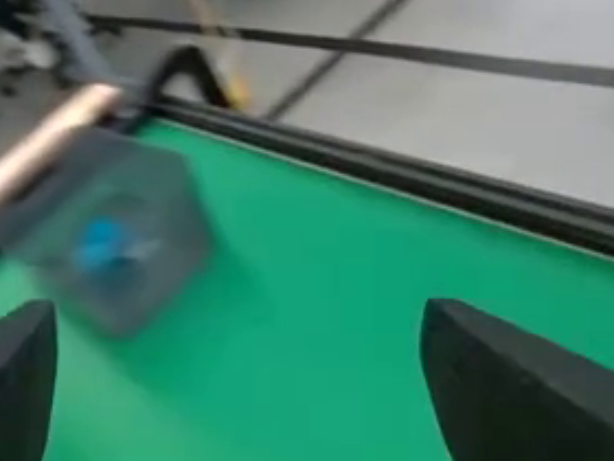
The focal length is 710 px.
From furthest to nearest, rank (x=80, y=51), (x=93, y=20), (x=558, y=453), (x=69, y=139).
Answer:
(x=93, y=20) → (x=80, y=51) → (x=69, y=139) → (x=558, y=453)

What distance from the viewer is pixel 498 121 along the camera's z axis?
180.3cm

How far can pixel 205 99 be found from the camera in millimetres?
754

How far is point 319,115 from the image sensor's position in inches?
82.41

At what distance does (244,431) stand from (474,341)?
363 millimetres

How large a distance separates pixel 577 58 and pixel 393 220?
153.9 cm

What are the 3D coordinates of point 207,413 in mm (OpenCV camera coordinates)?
(-66, 118, 454)

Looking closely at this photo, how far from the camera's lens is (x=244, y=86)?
2369mm

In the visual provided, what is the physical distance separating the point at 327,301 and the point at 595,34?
1.693 m

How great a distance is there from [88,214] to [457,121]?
4.516ft

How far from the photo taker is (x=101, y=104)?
2.426ft

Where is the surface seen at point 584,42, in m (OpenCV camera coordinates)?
(0.677, -0.473, 1.916)

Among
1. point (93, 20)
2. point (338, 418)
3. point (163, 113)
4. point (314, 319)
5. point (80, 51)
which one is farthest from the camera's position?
point (93, 20)

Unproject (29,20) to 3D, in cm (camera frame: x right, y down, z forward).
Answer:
(-112.5, -85.4, 268.4)

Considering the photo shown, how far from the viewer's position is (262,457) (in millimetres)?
419

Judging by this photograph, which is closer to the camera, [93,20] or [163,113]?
[163,113]

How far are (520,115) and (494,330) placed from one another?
5.862 feet

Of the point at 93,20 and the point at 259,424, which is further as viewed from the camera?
the point at 93,20

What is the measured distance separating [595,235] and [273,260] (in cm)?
21.0

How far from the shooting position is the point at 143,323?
1.735 ft

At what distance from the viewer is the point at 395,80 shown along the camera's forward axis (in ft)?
6.861

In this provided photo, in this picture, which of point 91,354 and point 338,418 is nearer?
point 338,418

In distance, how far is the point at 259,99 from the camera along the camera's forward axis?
2.275 meters
